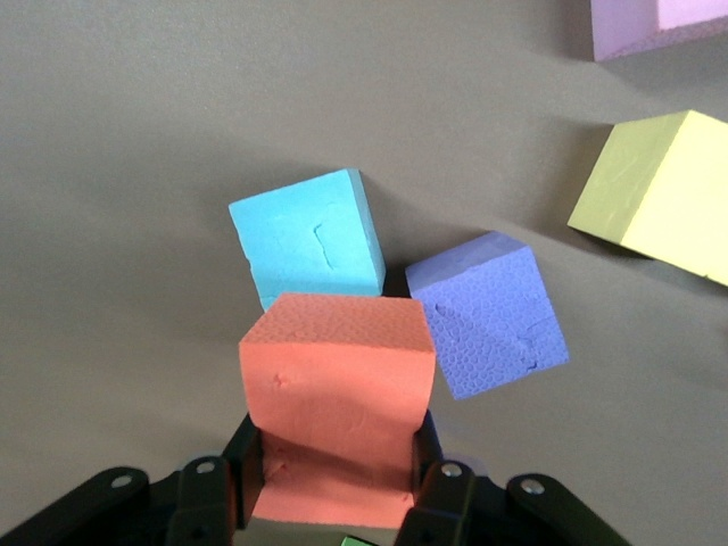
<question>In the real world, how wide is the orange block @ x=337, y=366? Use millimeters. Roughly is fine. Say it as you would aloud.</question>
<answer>fifty-three millimetres</answer>
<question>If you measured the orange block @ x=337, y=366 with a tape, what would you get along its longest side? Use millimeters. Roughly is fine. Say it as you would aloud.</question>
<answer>seventy-six millimetres</answer>
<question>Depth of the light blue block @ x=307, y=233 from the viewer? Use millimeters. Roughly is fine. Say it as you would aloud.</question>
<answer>two hundred millimetres</answer>
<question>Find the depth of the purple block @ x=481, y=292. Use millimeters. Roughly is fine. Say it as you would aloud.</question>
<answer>two hundred four millimetres</answer>
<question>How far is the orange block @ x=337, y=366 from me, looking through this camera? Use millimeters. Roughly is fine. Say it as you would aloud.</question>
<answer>one hundred twenty-eight millimetres</answer>
